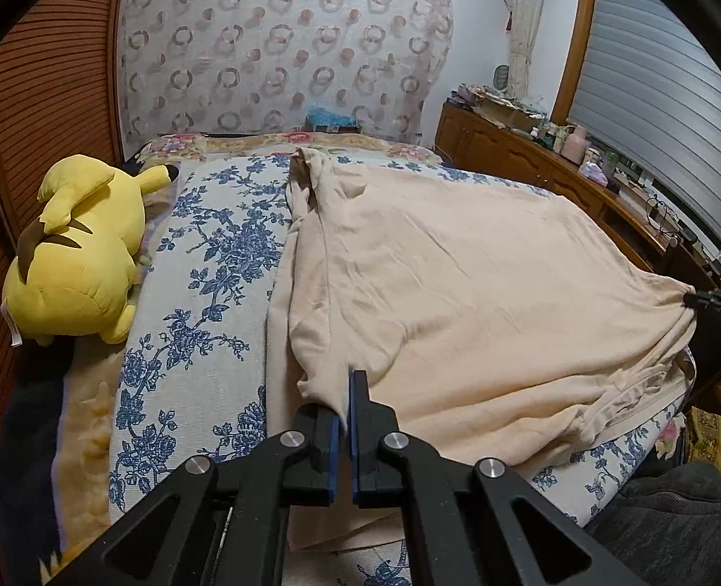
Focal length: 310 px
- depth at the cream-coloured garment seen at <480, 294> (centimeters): 22
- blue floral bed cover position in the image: <207, 294>
